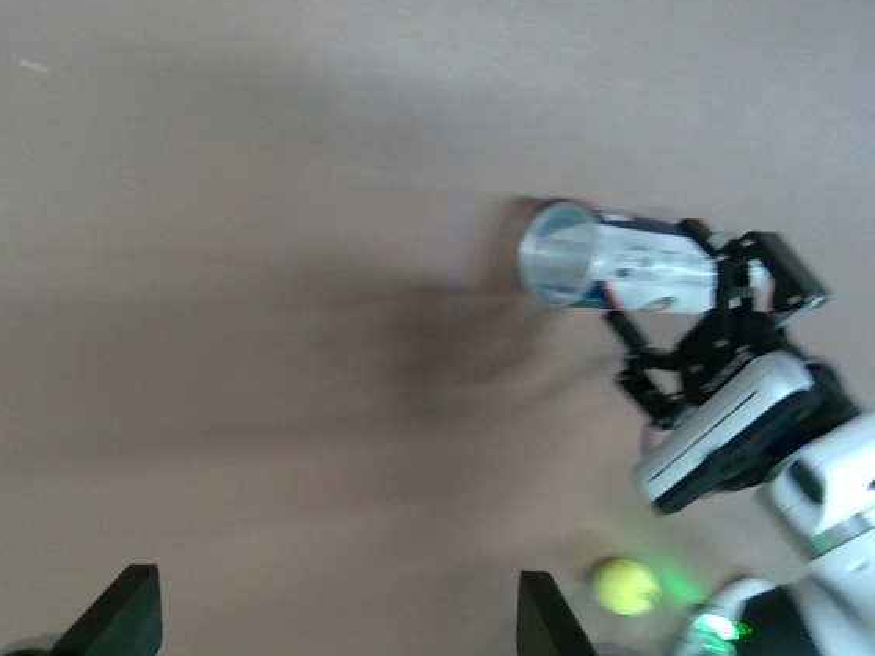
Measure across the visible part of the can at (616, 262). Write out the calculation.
Real span ≈ 6.8 cm
Edges: (614, 308), (619, 214)
Span in pixels = sqrt((619 - 614)^2 + (308 - 214)^2) = 94 px
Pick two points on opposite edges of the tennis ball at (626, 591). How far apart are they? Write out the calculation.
Real span ≈ 6.4 cm
Edges: (626, 559), (626, 614)
Span in pixels = 614 - 559 = 55 px
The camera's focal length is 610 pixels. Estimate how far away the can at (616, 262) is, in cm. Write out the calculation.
Depth = focal length * real span / span in pixels = 610 * 6.8 / 94 = 44.1 cm
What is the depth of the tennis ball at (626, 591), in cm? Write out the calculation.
Depth = focal length * real span / span in pixels = 610 * 6.4 / 55 = 71.0 cm
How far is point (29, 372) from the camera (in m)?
0.359
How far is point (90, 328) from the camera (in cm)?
36.3
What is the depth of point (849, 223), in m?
0.658
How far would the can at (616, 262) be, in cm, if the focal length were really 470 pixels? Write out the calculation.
Depth = focal length * real span / span in pixels = 470 * 6.8 / 94 = 34.0 cm
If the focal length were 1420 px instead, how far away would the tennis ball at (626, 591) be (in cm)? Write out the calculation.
Depth = focal length * real span / span in pixels = 1420 * 6.4 / 55 = 165.2 cm
